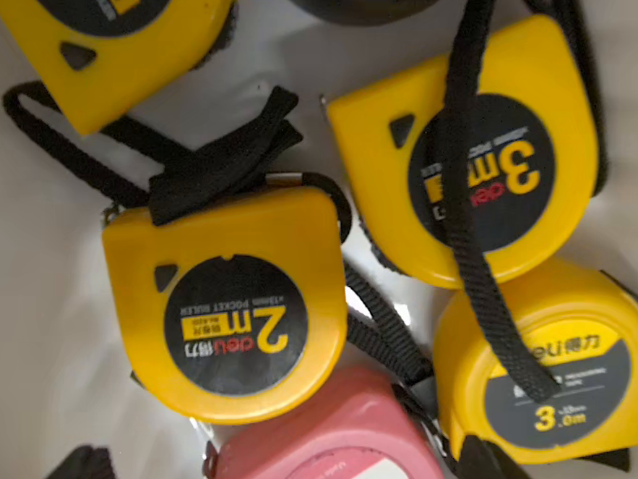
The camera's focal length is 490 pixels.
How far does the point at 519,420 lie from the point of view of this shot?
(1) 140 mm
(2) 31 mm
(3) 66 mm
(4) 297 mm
(1)
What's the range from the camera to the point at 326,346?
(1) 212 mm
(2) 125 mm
(2)
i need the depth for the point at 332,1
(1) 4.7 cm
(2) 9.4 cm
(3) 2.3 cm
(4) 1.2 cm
(2)
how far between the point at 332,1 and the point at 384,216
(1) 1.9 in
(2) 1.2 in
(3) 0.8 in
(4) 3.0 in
(1)
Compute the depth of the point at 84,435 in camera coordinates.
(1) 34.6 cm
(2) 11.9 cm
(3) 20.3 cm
(2)
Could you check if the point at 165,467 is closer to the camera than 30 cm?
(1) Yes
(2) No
(1)
